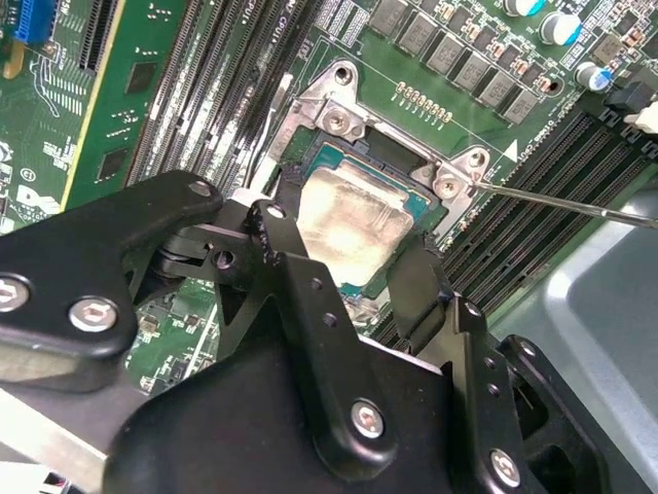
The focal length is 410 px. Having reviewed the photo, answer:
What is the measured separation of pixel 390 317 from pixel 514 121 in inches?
3.78

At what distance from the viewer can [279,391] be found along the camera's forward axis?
0.07 metres

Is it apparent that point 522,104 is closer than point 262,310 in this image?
No

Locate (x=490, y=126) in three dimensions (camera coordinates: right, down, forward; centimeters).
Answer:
(5.6, -4.1, 13.9)

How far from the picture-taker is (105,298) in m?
0.06

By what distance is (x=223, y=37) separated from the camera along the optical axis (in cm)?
12.3

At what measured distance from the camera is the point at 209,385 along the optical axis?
62mm

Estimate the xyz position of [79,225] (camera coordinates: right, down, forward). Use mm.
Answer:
(-44, -3, 73)

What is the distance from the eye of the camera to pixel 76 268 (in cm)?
6.4

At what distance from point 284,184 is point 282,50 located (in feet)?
0.14

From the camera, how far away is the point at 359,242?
15.6cm

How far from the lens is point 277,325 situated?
0.284 ft

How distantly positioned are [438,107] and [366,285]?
75 millimetres

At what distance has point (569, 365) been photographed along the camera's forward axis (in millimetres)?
152

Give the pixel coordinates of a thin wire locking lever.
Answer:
(576, 204)

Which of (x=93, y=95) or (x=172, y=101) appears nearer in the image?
(x=93, y=95)

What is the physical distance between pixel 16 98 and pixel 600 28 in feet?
0.61

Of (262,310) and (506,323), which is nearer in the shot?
(262,310)
